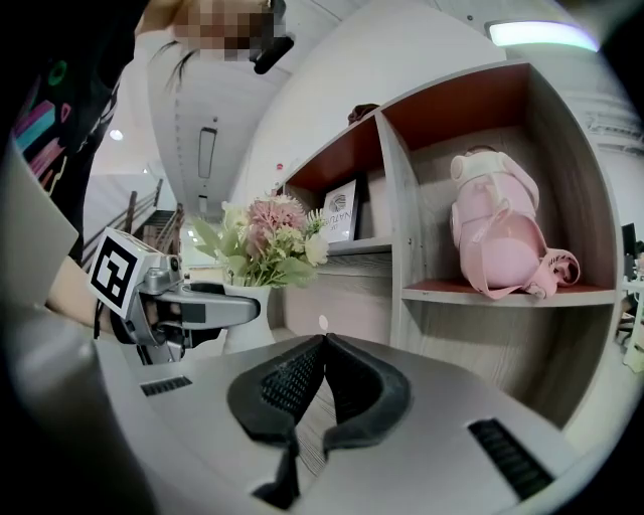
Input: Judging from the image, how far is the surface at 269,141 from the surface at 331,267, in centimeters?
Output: 104.5
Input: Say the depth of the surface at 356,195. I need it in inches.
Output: 14.0
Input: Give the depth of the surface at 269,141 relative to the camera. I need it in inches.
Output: 35.1
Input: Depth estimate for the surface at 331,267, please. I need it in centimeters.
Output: 44.2
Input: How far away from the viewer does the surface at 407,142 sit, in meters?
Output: 0.243
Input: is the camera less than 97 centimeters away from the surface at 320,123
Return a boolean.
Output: true
